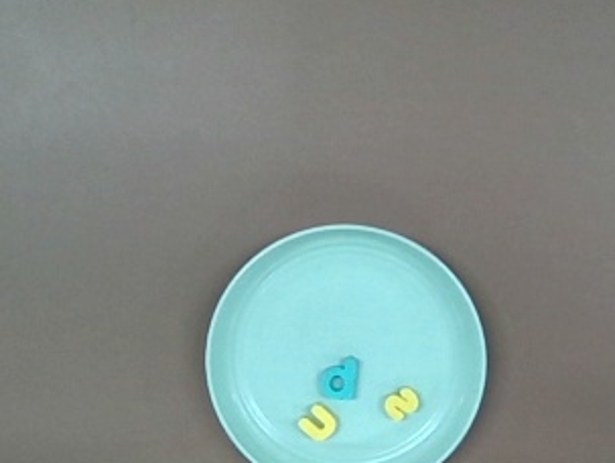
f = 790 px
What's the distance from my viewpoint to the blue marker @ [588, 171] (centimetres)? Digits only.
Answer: no blue marker in this image
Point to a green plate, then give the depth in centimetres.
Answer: [325, 299], 56.8 centimeters
